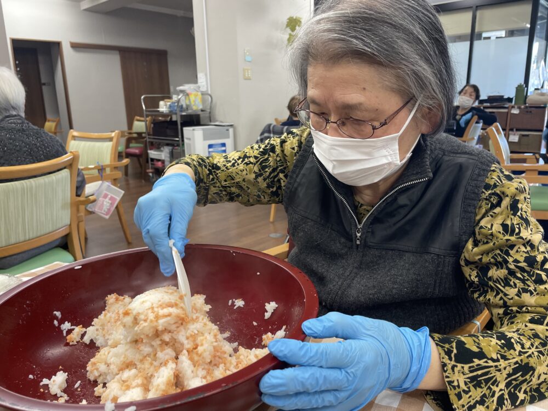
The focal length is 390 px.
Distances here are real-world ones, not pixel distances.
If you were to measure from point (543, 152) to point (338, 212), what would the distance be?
21.5 ft

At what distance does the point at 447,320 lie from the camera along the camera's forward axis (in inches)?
35.4

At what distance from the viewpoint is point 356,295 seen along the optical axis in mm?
902

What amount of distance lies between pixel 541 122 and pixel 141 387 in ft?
24.3

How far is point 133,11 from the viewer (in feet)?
26.8

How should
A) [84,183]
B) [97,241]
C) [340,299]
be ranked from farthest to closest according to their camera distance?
[97,241] → [84,183] → [340,299]

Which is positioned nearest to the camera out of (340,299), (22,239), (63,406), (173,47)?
(63,406)

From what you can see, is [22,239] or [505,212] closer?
[505,212]

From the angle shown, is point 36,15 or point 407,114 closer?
point 407,114

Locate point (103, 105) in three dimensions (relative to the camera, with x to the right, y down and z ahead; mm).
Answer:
(-3605, -2119, 8180)

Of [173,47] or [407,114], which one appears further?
[173,47]

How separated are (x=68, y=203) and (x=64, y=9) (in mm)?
7334

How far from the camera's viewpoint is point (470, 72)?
25.3 feet

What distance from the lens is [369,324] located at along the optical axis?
64cm

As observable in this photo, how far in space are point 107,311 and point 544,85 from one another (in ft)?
29.2

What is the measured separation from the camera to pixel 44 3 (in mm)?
7098

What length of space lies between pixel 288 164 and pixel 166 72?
878cm

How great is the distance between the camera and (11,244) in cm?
154

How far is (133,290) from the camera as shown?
871mm

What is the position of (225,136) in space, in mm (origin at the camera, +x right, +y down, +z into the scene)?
(-640, -915, 5094)

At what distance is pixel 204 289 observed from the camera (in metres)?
0.89

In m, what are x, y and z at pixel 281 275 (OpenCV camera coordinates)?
(0.01, 0.14, 0.77)

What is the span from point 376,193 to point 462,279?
0.28m
